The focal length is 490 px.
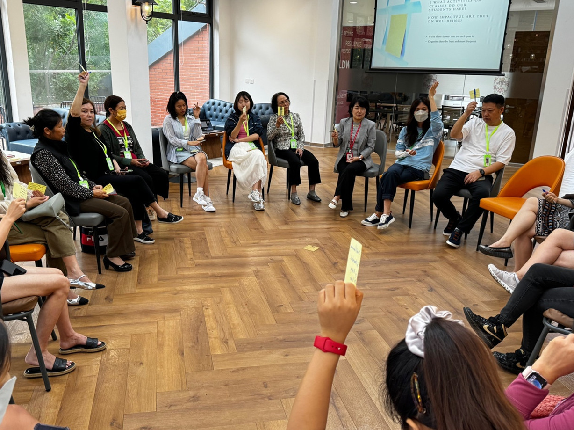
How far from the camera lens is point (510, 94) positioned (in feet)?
26.7

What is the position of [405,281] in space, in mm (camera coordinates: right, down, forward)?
(923, 524, 3931)

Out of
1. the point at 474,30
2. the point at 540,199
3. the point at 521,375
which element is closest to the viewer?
the point at 521,375

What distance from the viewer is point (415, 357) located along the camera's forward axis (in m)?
1.06

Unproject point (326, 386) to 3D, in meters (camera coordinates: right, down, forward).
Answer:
(0.09, 0.40, 1.16)

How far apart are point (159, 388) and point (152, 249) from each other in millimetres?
2039

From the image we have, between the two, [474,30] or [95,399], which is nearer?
[95,399]

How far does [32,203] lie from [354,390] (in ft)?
6.88

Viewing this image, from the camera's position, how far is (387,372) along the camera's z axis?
1123mm

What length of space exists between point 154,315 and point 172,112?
9.92 feet

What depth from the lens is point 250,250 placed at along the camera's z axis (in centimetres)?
447

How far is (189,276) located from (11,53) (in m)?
5.50

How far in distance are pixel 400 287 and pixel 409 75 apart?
611cm

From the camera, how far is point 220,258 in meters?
4.23

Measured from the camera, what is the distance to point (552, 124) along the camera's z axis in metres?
7.81

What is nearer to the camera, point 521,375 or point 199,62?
point 521,375

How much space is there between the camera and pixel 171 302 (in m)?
3.38

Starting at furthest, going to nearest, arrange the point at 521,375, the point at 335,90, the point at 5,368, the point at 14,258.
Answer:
the point at 335,90
the point at 14,258
the point at 521,375
the point at 5,368

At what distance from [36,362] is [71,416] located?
482 mm

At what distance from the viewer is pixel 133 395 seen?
2.41 m

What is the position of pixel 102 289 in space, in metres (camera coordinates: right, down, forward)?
(-1.36, 0.55, 3.52)

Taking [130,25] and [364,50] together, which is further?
[364,50]

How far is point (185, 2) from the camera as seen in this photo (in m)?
9.75
